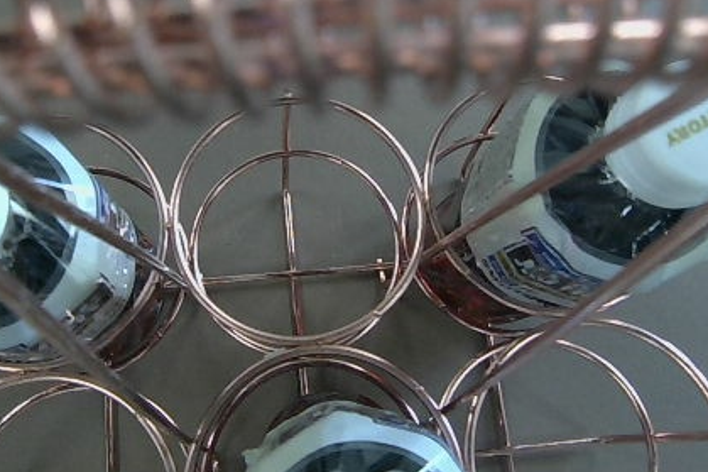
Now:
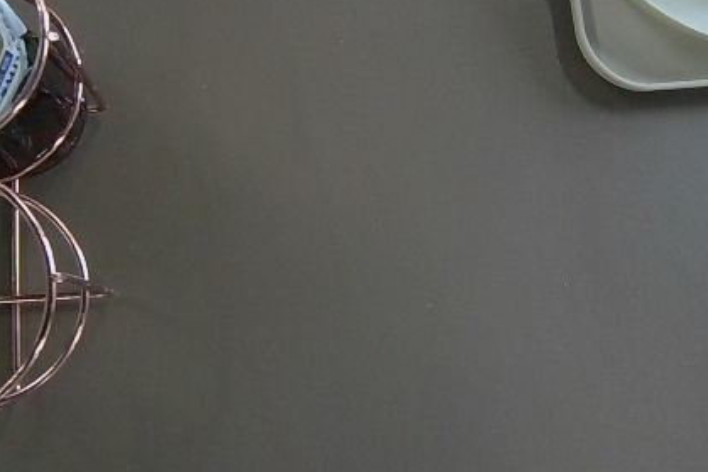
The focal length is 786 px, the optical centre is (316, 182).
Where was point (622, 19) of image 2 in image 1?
out of view
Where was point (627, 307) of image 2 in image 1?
out of view
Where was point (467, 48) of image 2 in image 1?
out of view
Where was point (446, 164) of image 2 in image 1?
out of view
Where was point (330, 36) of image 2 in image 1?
out of view
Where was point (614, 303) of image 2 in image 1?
out of view
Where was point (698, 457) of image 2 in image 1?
out of view
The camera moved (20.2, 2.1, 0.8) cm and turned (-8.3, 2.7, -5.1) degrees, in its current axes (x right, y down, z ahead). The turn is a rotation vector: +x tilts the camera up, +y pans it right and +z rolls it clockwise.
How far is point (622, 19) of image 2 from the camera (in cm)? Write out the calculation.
Same point in image 1: out of view, so can't triangulate
Depth by eye ≈ 41.5 cm
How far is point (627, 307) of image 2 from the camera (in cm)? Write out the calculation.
Same point in image 1: out of view, so can't triangulate
Depth by eye ≈ 39.4 cm
